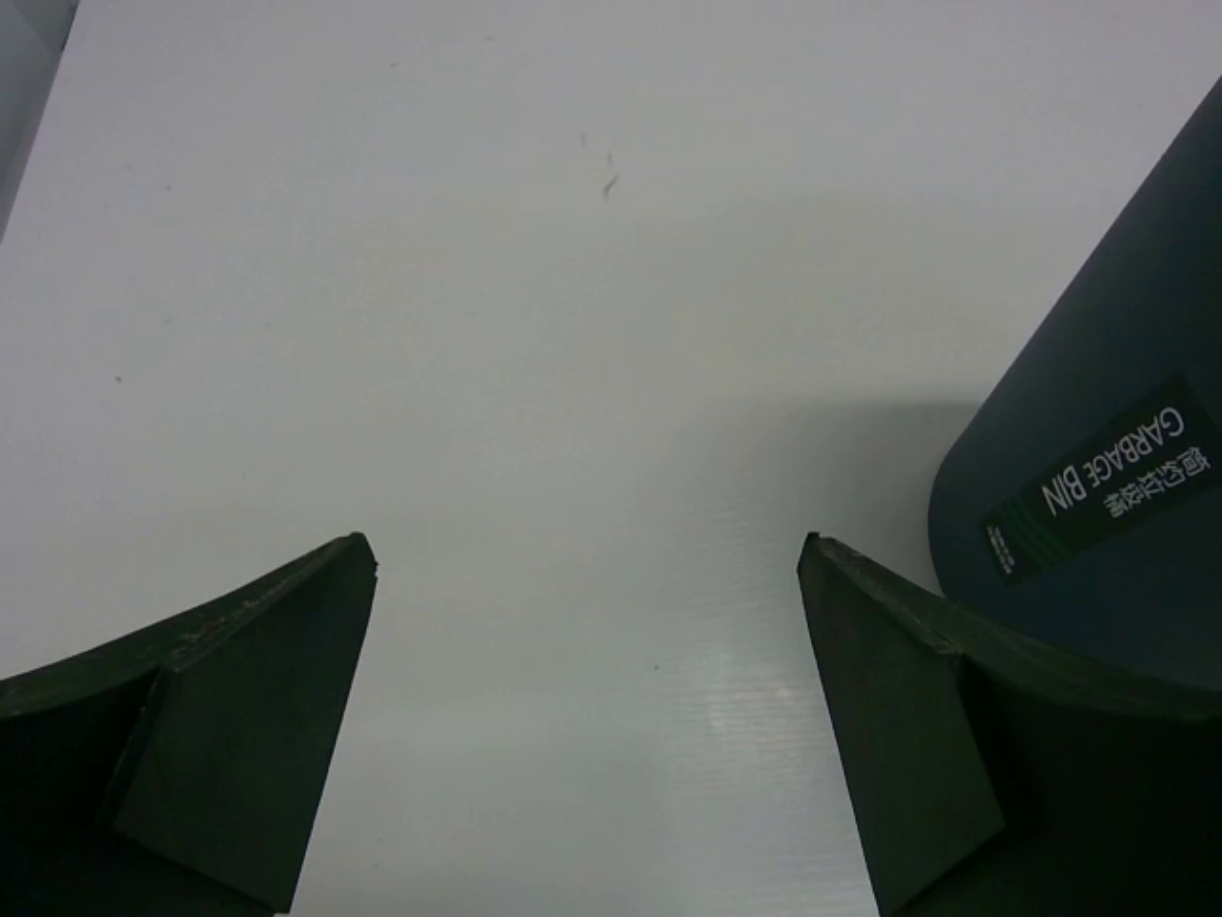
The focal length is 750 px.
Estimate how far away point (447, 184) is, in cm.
43.4
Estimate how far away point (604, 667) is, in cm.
31.5
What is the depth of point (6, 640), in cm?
32.6
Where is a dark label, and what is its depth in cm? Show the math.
Pixel: (1156, 453)
Edges: (1074, 450), (1128, 528)
Apparent size = √((1128 − 1074)² + (528 − 450)²) = 95 px
Real size ≈ 2.5 cm
Depth = focal length × real size / apparent size = 750 × 2.5 / 95 = 19.7 cm
